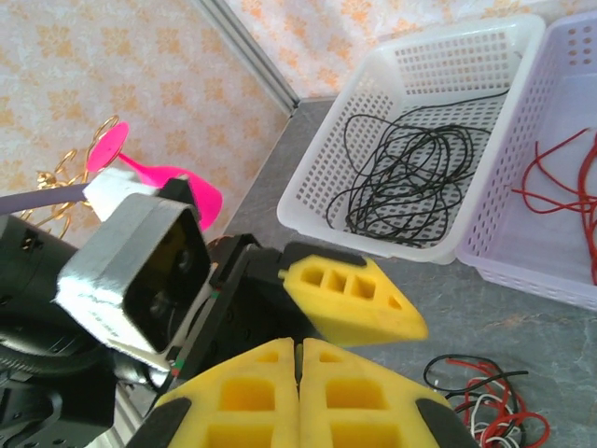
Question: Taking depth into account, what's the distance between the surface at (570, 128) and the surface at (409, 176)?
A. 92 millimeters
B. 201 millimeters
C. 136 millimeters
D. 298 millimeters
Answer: B.

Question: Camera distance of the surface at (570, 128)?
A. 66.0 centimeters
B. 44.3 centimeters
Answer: B.

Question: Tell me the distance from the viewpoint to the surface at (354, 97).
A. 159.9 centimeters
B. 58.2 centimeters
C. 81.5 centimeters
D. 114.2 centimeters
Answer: B.

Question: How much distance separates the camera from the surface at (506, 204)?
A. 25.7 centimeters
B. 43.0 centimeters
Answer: B.

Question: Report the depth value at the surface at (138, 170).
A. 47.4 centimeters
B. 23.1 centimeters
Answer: A.

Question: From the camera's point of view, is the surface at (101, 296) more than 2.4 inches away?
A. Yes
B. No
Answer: A.

